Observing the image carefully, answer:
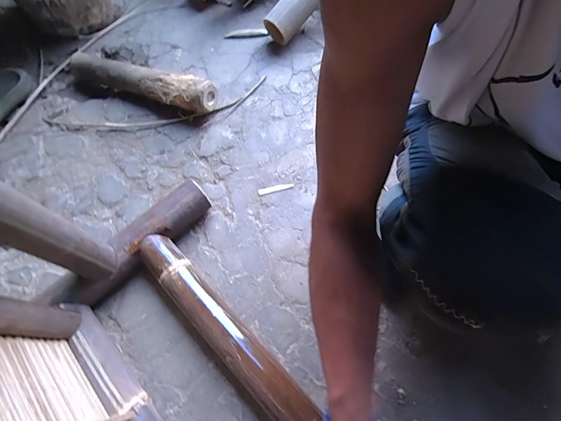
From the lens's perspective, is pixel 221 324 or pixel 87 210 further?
pixel 87 210

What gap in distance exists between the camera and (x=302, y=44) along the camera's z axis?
83.4 centimetres

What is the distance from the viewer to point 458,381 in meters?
0.514

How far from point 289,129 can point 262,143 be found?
67mm

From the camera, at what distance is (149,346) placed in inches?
21.79

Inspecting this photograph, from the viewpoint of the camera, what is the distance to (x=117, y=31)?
0.841 meters

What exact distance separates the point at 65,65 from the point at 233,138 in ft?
1.569

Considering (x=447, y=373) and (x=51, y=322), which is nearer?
(x=51, y=322)

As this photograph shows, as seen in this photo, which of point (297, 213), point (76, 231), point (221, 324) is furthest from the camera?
point (297, 213)

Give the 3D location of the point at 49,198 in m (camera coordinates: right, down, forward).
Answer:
(-0.481, -0.025, 0.677)

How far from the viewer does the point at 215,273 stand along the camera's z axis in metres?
0.596

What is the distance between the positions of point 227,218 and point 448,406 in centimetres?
47.8

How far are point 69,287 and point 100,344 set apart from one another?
106 mm

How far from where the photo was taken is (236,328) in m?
0.500

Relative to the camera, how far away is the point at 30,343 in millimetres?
430

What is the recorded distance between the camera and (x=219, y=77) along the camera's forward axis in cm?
78.2

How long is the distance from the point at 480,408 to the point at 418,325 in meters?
0.139

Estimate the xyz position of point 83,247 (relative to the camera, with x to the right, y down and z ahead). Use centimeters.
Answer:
(-28.2, 5.3, 46.5)

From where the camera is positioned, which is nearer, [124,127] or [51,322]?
[51,322]

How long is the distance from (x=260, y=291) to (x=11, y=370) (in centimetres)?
34.4

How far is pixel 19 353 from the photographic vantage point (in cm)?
40.7

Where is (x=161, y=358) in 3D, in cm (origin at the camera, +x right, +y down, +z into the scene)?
(-19.9, 24.7, 54.3)

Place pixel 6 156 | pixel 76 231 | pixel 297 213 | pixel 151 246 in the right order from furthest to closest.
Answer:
1. pixel 6 156
2. pixel 297 213
3. pixel 151 246
4. pixel 76 231
